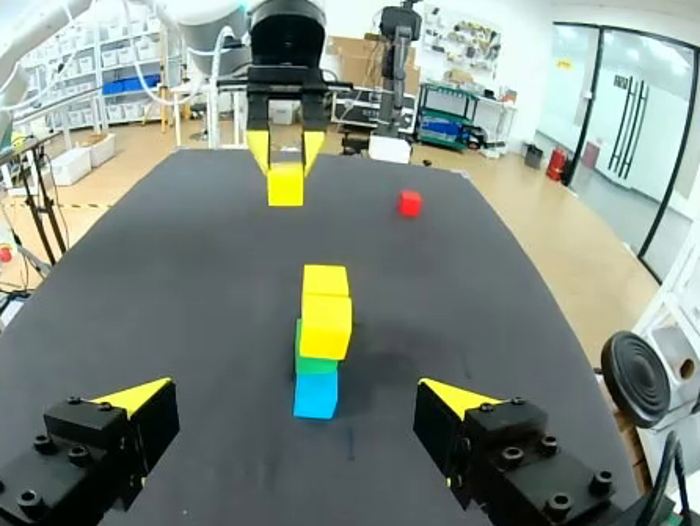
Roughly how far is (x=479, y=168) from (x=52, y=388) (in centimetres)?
382.1

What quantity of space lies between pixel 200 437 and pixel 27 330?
0.790ft

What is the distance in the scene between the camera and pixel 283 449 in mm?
209

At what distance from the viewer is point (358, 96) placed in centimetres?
343.7

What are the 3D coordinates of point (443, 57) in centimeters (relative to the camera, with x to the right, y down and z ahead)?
(131.6, -269.3, 366.1)

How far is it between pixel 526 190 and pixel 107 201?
12.594 ft

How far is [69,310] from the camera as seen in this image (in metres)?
0.261

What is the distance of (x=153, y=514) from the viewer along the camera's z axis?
14.3 cm

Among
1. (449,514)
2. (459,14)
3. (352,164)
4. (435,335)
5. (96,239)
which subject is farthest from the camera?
(459,14)

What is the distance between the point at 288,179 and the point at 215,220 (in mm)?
213

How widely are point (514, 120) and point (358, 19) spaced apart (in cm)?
258.2

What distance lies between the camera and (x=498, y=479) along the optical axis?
0.175ft

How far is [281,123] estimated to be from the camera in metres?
3.753

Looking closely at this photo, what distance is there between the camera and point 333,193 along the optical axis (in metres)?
0.554

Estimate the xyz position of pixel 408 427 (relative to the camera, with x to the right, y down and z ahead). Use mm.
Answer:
(50, 130, 239)

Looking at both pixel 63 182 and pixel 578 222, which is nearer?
pixel 63 182

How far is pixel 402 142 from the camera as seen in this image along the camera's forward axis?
8.111 ft

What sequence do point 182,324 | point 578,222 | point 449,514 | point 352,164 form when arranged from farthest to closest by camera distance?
point 578,222 → point 352,164 → point 182,324 → point 449,514

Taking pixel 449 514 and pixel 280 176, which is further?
pixel 280 176

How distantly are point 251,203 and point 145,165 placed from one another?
264.8 cm

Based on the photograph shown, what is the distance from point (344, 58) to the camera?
344.5 cm

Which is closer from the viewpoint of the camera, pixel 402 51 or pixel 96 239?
pixel 96 239

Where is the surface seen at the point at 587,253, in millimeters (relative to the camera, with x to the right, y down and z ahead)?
(2003, -85, 2254)
